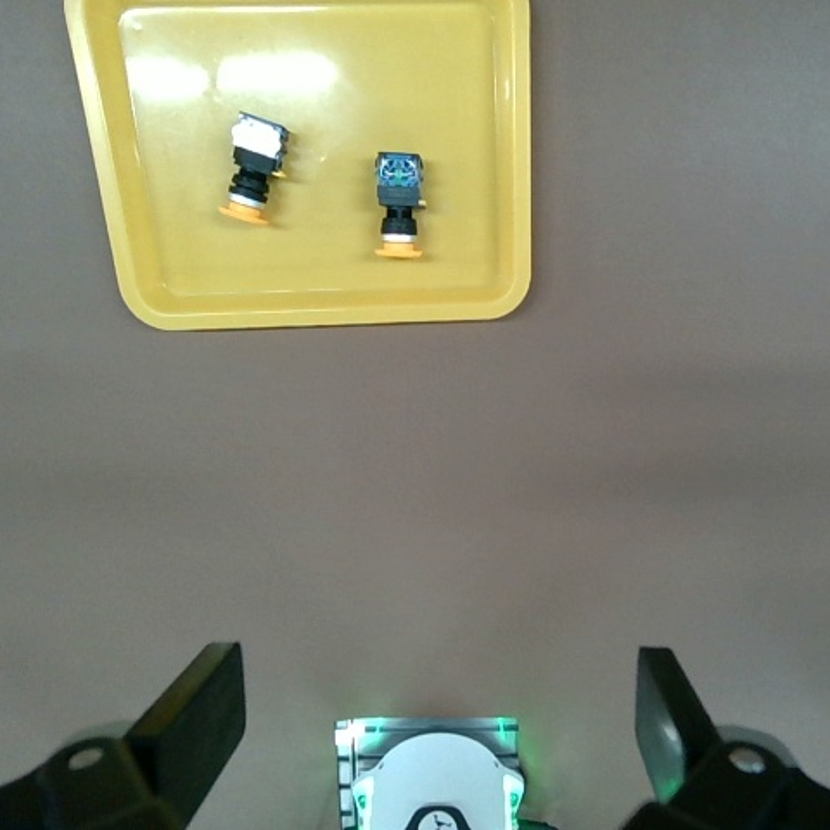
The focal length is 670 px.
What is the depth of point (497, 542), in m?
0.66
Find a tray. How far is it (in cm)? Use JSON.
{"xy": [362, 76], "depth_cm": 52.3}
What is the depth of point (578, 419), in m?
0.62
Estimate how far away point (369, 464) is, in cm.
62.6
